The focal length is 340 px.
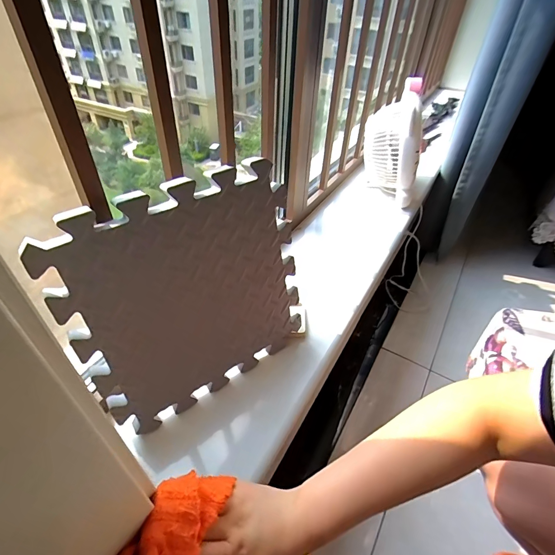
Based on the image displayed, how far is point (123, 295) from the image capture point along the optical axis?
1.261 feet

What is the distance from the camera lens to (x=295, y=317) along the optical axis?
0.58 meters

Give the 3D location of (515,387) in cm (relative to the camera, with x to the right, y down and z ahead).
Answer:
(21.3, 9.9, 30.7)

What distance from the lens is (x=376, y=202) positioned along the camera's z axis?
3.586 ft

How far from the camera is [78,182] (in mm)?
337

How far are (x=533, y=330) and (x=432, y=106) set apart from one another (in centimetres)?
165.1

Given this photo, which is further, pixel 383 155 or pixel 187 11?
pixel 383 155

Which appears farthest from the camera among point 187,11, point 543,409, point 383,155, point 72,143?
point 383,155

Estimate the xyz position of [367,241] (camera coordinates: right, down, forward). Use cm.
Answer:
(31.2, -12.6, 118.7)

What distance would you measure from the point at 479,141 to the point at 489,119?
0.07m

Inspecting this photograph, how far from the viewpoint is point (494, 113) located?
3.532ft

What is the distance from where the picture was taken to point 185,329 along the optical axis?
453 mm

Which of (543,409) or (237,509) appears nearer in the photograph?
(543,409)

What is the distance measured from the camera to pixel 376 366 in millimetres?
997

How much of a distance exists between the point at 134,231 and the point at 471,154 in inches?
47.33

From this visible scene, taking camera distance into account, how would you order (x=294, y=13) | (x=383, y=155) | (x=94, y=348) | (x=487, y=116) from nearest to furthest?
(x=94, y=348) < (x=294, y=13) < (x=383, y=155) < (x=487, y=116)

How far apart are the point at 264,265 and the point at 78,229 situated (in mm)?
238

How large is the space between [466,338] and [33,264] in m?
1.15

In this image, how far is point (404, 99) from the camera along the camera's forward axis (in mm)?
967

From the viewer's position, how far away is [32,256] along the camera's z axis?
317mm

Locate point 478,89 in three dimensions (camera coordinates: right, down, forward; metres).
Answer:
(0.599, -0.561, 1.022)

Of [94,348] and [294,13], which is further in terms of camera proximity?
[294,13]

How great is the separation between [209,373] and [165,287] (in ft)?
0.53
